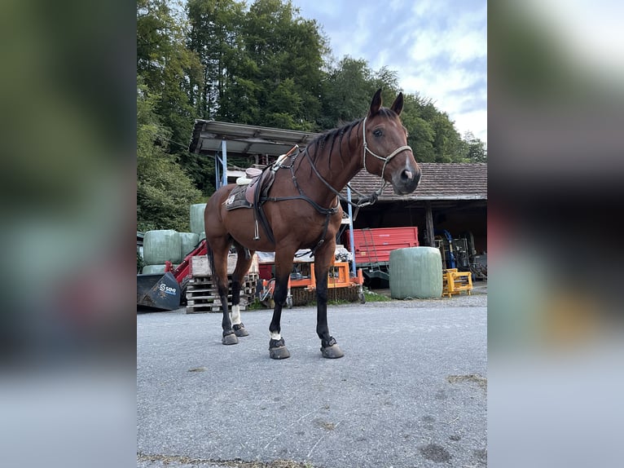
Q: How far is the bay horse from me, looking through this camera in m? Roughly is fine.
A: Roughly 3.2 m
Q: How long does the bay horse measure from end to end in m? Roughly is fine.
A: Roughly 2.5 m
